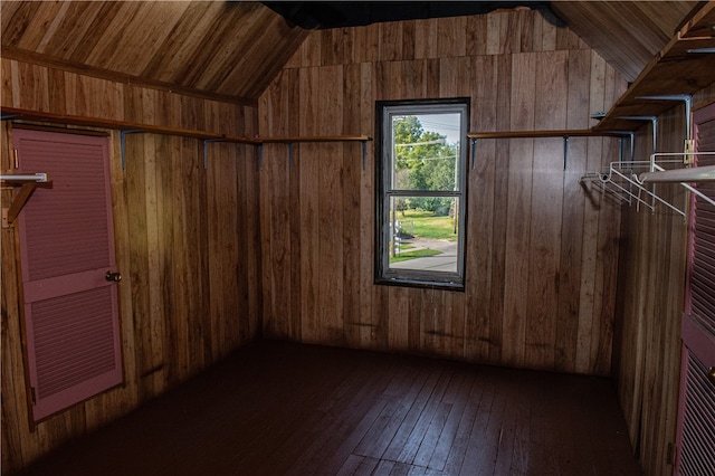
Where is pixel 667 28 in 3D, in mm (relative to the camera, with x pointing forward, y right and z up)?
(2137, 1282, 866)

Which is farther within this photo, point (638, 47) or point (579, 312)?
point (579, 312)

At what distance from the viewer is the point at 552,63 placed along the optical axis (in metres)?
3.73

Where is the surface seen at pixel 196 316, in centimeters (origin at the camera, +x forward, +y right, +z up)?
(390, -122, -59)

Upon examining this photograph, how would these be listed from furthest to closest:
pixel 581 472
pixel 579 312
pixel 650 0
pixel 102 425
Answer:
1. pixel 579 312
2. pixel 102 425
3. pixel 581 472
4. pixel 650 0

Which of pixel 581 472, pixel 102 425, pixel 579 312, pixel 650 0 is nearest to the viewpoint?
pixel 650 0

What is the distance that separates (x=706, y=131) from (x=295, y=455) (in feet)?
7.92

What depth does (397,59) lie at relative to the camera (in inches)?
162

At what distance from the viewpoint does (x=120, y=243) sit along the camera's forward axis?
125 inches

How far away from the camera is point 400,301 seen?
4.32 m

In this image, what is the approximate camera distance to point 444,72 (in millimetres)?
3990

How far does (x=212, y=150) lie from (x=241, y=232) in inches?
30.4

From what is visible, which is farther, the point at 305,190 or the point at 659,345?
the point at 305,190

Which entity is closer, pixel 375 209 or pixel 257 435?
pixel 257 435

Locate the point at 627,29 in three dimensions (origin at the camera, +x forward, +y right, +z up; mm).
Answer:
(2594, 1354, 1046)

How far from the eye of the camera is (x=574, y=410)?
330cm

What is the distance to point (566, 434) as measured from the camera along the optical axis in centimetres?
301

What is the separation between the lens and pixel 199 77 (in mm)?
3668

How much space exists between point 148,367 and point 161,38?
2091 millimetres

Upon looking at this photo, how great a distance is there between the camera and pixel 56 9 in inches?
96.8

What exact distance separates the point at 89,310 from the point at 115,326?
22 cm

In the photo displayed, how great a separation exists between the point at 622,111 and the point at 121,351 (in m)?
3.13

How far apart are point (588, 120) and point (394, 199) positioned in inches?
61.9
